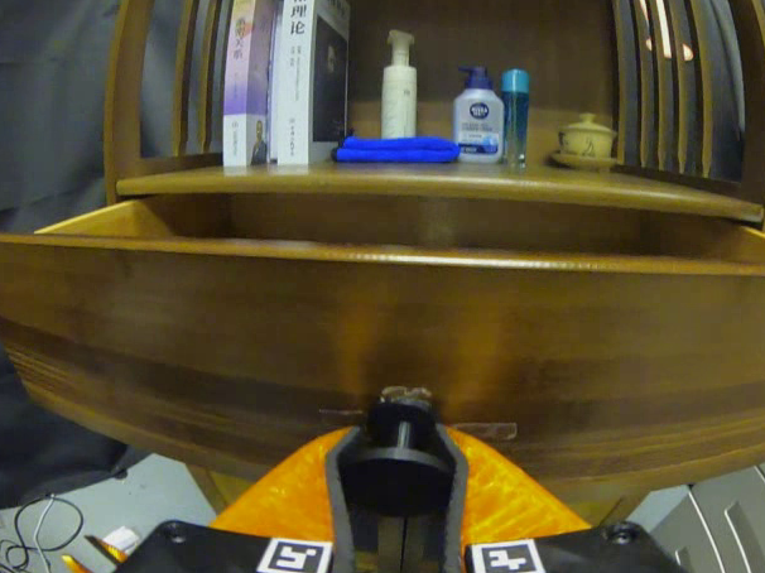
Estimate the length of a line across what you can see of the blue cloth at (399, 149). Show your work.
Real size ≈ 13.0 cm
Edge pixels: (337, 149), (458, 149)
Apparent size = 458 − 337 = 121 px
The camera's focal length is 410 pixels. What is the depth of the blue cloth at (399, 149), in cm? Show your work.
Distance from the camera = focal length × real size / apparent size = 410 × 13.0 / 121 = 44.0 cm
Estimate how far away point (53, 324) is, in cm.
16.7
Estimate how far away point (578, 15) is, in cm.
48.6
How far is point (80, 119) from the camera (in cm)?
63.8
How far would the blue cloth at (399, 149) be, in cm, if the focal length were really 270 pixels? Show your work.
Distance from the camera = focal length × real size / apparent size = 270 × 13.0 / 121 = 29.0 cm
